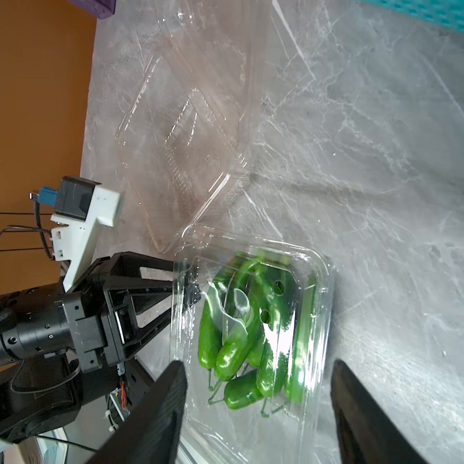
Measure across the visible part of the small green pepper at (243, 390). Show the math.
Physical size ~ 3.2 cm
Edges: (224, 400), (256, 385)
Apparent size = sqrt((256 - 224)**2 + (400 - 385)**2) = 35 px
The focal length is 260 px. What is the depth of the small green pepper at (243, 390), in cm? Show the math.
Distance from the camera = focal length * physical size / apparent size = 260 * 3.2 / 35 = 23.8 cm
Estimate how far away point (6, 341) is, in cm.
21.2
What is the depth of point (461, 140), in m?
0.163
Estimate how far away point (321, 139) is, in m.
0.219
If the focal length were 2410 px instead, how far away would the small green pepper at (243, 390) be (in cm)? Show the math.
Distance from the camera = focal length * physical size / apparent size = 2410 * 3.2 / 35 = 220.3 cm
